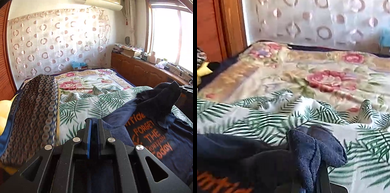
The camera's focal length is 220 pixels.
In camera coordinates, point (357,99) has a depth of 0.85 m.
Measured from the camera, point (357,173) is 0.25 m away.
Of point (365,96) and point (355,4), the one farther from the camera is point (355,4).
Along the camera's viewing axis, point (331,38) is 1.94 m out.
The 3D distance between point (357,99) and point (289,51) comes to 0.64 m.
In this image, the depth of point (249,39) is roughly 2.29 m.
